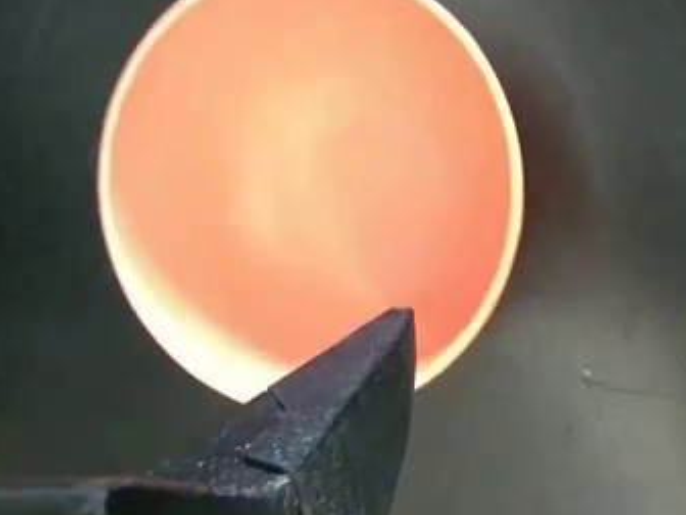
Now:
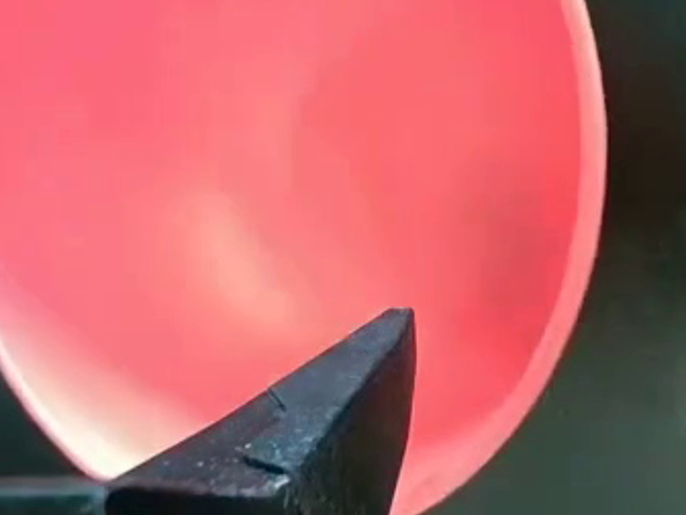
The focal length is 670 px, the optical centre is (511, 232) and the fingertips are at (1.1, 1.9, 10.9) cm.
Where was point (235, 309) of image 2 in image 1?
[272, 259]
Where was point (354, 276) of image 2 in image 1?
[354, 244]
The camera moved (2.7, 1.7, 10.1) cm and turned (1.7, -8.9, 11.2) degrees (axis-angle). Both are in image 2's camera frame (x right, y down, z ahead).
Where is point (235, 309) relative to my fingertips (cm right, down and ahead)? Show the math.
Same point in image 1: (272, 259)
Lens distortion: small
With the camera's turn undone = (272, 259) rotated by (-1.7, 8.9, -11.2) degrees = (394, 312)
Parallax in x = 394 - 235 = 159 px
Pixels from centre = 394 - 511 = -117 px
Depth = (focal length * move right - pixels from centre * move ahead) / parallax = (670 * 2.7 - (-117) * 10.1) / 159 = (1809 - (-1181.7)) / 159 = 2990.7 / 159 = 18.8 cm
Right of the camera = (x - centre x) * depth / focal length = (235 - 511) * 18.8 / 670 = -7.7 cm
Down from the camera = (y - centre y) * depth / focal length = (309 - 232) * 18.8 / 670 = 2.2 cm
Offset = (right, down, depth) - fingertips = (-7.7, 2.2, 18.8) - (1.1, 1.9, 10.9) = (-8.8, 0.3, 7.9) cm
Would closing now pinch that exact spot? no
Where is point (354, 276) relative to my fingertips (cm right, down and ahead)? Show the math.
Same point in image 1: (354, 244)
Lens distortion: small
With the camera's turn undone = (354, 244) rotated by (-1.7, 8.9, -11.2) degrees = (467, 283)
Parallax in x = 467 - 354 = 113 px
Pixels from centre = 467 - 511 = -44 px
Depth = (focal length * move right - pixels from centre * move ahead) / parallax = (670 * 2.7 - (-44) * 10.1) / 113 = (1809 - (-444.4)) / 113 = 2253.4 / 113 = 19.9 cm
Right of the camera = (x - centre x) * depth / focal length = (354 - 511) * 19.9 / 670 = -4.7 cm
Down from the camera = (y - centre y) * depth / focal length = (276 - 232) * 19.9 / 670 = 1.3 cm
Offset = (right, down, depth) - fingertips = (-4.7, 1.3, 19.9) - (1.1, 1.9, 10.9) = (-5.8, -0.6, 9.0) cm
Would closing now pinch that exact spot? no
